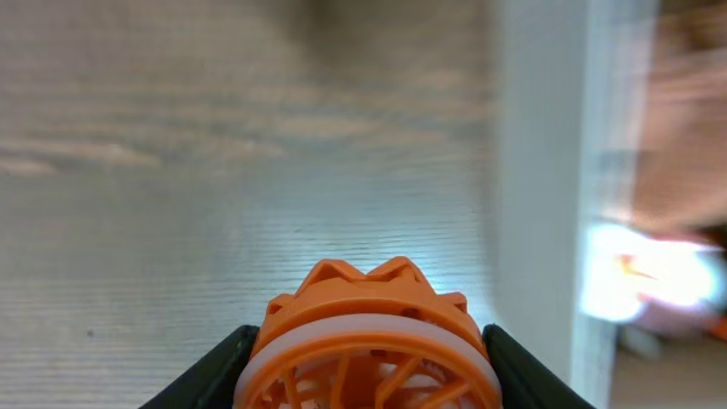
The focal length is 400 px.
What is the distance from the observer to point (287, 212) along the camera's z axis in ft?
0.75

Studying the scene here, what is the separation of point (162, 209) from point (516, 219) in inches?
8.12

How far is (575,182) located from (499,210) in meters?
0.05

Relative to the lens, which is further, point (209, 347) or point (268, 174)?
point (209, 347)

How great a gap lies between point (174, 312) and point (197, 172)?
0.09 m

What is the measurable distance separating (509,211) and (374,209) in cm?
7.9

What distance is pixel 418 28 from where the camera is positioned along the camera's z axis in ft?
0.68

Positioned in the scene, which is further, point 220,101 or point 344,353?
point 220,101

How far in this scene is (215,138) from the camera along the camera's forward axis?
0.22 m

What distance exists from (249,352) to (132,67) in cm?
18.9

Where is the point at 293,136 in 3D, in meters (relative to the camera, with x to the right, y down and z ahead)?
(-0.039, -0.038, 0.218)

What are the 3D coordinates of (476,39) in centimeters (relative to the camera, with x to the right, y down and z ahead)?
(6.0, -8.7, 20.9)

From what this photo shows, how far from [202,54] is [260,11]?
1.50 inches

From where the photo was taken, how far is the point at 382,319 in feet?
0.25

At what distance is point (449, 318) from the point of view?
0.260 ft

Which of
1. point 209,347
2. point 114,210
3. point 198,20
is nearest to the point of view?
point 198,20

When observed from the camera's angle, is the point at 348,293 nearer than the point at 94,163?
Yes

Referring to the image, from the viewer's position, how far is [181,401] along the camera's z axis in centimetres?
6.0

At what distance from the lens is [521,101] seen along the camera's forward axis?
8.48 inches

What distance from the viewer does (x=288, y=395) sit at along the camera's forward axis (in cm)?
7.8

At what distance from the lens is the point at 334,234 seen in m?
0.23

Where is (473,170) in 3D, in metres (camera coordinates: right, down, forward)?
(0.063, -0.019, 0.226)

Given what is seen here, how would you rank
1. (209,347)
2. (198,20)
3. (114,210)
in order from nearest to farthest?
1. (198,20)
2. (114,210)
3. (209,347)
